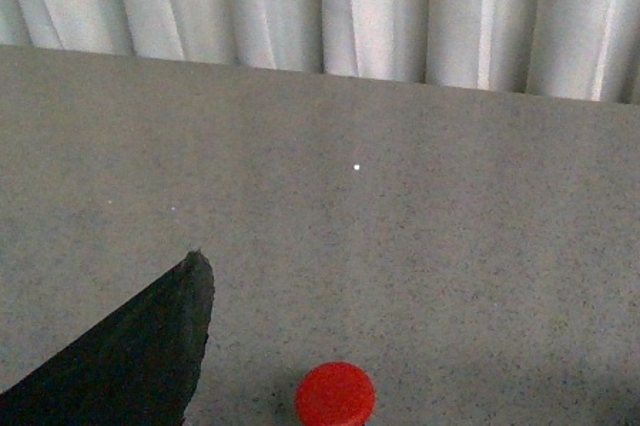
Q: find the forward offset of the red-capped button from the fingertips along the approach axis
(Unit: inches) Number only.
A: 3.9
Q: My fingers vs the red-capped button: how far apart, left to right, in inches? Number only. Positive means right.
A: -1.3
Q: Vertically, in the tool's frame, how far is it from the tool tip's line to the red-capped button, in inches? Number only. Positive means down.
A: 6.5
